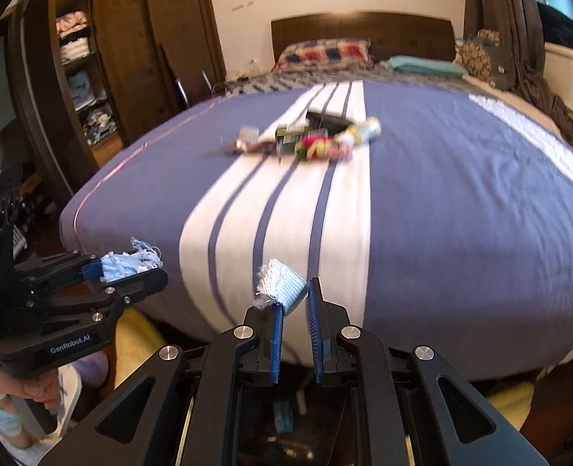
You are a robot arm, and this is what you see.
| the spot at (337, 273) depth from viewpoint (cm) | 20.1 |
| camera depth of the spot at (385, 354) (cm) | 6.1 |
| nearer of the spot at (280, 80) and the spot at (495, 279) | spot at (495, 279) |
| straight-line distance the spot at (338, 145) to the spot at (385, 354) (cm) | 27.5 |
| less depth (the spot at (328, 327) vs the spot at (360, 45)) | spot at (328, 327) |
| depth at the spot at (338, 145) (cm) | 29.1 |
